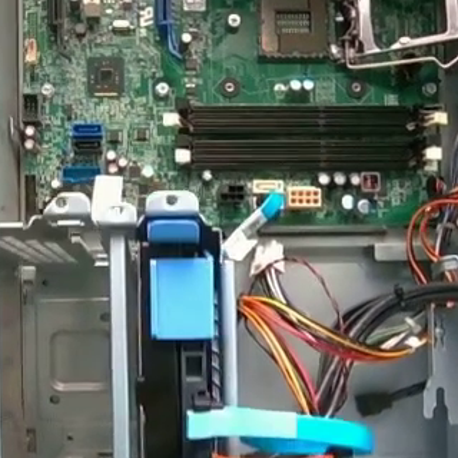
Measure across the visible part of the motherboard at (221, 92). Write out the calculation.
True size ≈ 24.3 cm
Edges: (23, 92), (438, 92)
Apparent size = 438 - 23 = 415 px
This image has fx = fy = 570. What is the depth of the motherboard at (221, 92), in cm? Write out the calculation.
Distance = focal length × true size / apparent size = 570 × 24.3 / 415 = 33.4 cm
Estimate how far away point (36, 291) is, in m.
0.34
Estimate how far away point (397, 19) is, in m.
0.33
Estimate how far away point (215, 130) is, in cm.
32.6
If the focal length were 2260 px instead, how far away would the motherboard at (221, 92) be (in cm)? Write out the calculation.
Distance = focal length × true size / apparent size = 2260 × 24.3 / 415 = 132.3 cm
